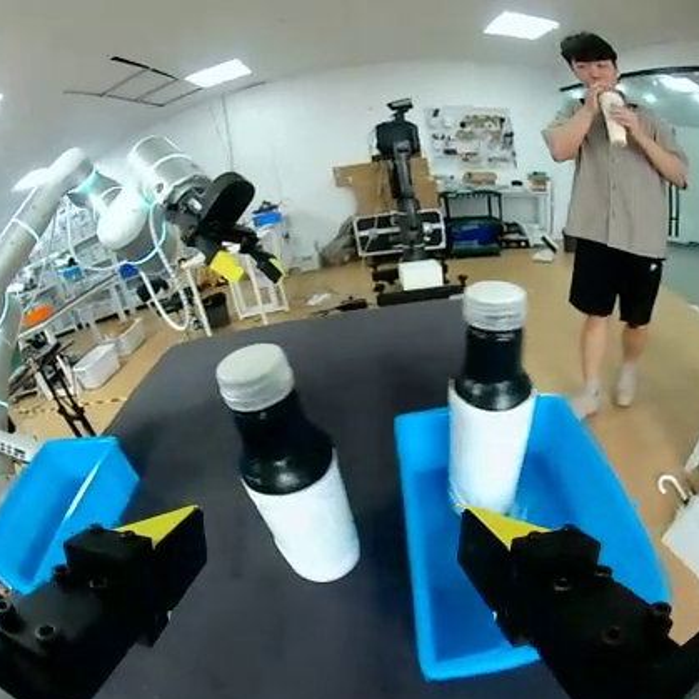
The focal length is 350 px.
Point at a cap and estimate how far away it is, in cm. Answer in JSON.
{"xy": [254, 376], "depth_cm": 17.2}
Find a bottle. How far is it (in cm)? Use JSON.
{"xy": [291, 476], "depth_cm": 20.0}
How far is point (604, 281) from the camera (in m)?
0.892
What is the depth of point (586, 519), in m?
0.238
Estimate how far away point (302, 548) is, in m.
0.238
